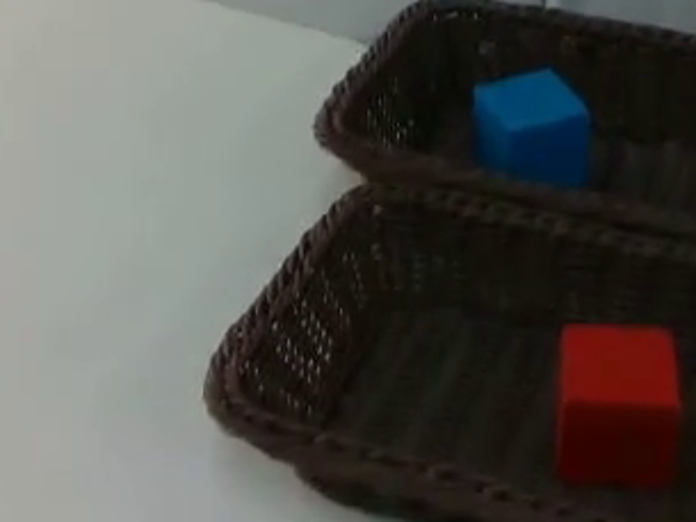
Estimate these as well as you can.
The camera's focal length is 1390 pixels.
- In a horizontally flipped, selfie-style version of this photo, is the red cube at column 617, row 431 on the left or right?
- Left.
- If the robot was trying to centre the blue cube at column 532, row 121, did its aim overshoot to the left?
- Yes.
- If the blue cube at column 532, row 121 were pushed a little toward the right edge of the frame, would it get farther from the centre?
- Yes.
